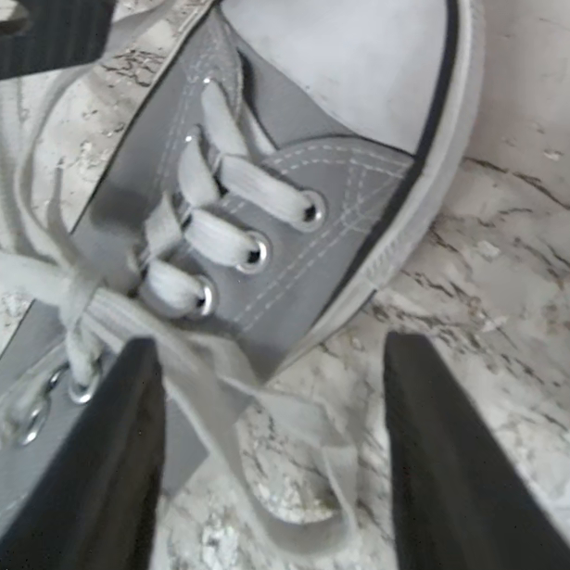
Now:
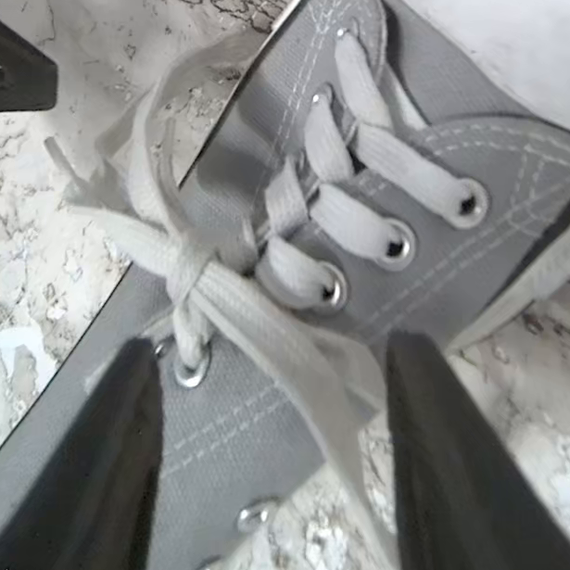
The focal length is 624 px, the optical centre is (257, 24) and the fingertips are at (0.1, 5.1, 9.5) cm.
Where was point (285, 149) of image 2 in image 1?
[162, 184]
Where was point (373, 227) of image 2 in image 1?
[236, 240]
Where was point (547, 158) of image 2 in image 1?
[367, 168]
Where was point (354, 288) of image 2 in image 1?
[221, 294]
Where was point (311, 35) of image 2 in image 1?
[183, 85]
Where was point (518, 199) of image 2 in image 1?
[349, 204]
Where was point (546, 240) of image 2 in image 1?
[375, 235]
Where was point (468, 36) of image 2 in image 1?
[304, 75]
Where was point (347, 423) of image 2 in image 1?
[225, 418]
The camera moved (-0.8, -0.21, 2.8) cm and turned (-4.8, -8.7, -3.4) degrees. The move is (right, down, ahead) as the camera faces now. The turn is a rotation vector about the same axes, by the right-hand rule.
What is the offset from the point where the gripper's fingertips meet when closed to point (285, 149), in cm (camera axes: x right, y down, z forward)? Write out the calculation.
Same point in image 1: (162, 184)
Lens distortion: small
With the camera's turn undone = (162, 184) rotated by (4.8, 8.7, 3.4) degrees = (251, 125)
Shift in x = 251 - 285 = -34 px
Pixels from centre = 251 - 257 = -6 px
Depth = (focal length * move right - pixels from centre * move ahead) / shift = (624 * (-0.8) - (-6) * 2.8) / (-34) = (-499.2 - (-16.8)) / (-34) = -482.4 / (-34) = 14.2 cm
Right of the camera = (x - centre x) * depth / focal length = (285 - 257) * 14.2 / 624 = 0.6 cm
Down from the camera = (y - centre y) * depth / focal length = (149 - 24) * 14.2 / 624 = 2.8 cm
Offset = (right, down, depth) - fingertips = (0.6, 2.8, 14.2) - (0.1, 5.1, 9.5) = (0.5, -2.3, 4.7) cm
Between the fingers? no
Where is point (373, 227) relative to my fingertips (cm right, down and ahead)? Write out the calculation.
Same point in image 1: (236, 240)
Lens distortion: small
With the camera's turn undone = (236, 240) rotated by (4.8, 8.7, 3.4) degrees = (319, 185)
Shift in x = 319 - 373 = -54 px
Pixels from centre = 319 - 257 = 62 px
Depth = (focal length * move right - pixels from centre * move ahead) / shift = (624 * (-0.8) - 62 * 2.8) / (-54) = (-499.2 - 173.6) / (-54) = -672.8 / (-54) = 12.5 cm
Right of the camera ≈ 2.3 cm
Down from the camera ≈ 3.8 cm
Offset = (right, down, depth) - fingertips = (2.3, 3.8, 12.5) - (0.1, 5.1, 9.5) = (2.2, -1.3, 3.0) cm
Between the fingers? no
